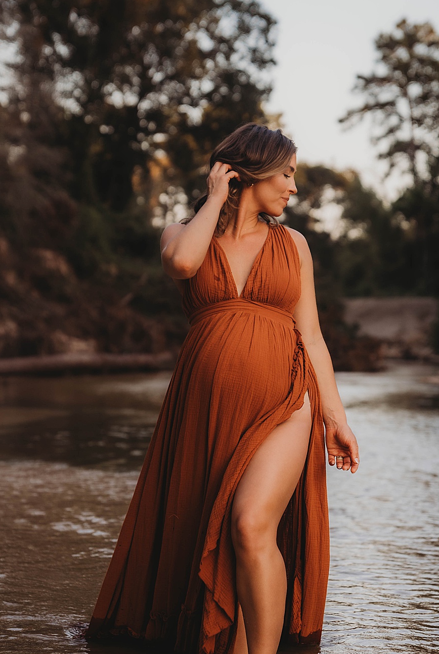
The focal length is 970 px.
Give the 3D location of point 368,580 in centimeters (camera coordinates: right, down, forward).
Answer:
(72, 123, 466)

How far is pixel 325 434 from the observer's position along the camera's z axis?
356cm

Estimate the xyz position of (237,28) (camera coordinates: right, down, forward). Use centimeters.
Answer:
(70, -1160, 3759)

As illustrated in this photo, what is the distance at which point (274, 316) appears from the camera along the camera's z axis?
11.3 ft

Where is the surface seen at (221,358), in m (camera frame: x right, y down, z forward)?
(0.01, 0.11, 3.32)

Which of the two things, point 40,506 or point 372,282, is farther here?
point 372,282

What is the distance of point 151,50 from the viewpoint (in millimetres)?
35857

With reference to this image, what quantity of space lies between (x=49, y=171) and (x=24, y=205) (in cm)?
261

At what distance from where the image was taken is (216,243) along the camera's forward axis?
11.2 ft

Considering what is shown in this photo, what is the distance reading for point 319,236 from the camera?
57.8m

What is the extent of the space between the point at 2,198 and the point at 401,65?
34.9 metres

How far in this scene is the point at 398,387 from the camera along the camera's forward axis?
1942cm

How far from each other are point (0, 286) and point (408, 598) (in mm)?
17323

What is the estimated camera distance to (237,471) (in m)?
3.16

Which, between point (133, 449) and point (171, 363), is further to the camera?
point (171, 363)

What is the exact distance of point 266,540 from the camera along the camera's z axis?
3041 mm

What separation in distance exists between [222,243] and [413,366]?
1102 inches

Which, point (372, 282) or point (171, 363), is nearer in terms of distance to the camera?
point (171, 363)

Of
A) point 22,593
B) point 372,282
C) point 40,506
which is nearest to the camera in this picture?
point 22,593

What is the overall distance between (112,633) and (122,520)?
8.34 feet

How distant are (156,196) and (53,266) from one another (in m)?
47.0

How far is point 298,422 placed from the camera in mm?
3310

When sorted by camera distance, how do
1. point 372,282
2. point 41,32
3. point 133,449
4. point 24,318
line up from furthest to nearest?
1. point 372,282
2. point 41,32
3. point 24,318
4. point 133,449
